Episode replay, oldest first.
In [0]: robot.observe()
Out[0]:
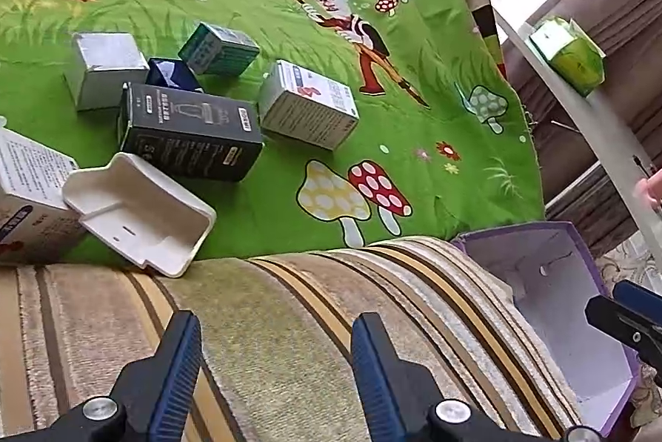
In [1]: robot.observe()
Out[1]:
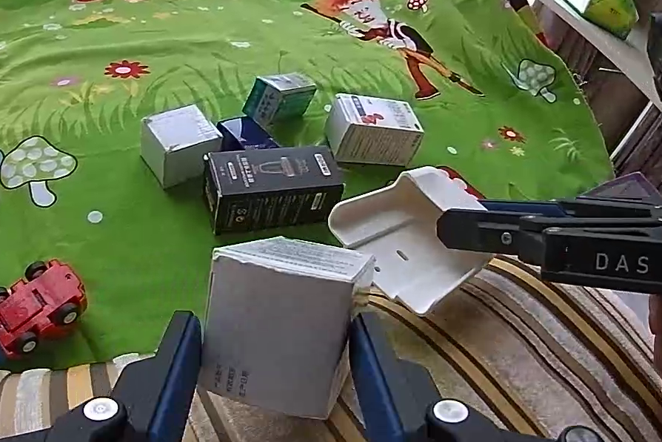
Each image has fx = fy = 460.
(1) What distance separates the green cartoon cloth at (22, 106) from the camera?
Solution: 33.6 cm
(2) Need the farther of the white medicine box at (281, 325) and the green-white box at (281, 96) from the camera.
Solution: The green-white box
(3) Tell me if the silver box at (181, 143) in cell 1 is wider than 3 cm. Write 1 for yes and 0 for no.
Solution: 1
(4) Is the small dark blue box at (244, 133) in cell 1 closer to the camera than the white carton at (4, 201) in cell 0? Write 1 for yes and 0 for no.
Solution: 0
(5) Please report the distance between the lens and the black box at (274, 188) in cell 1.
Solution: 27.7 cm
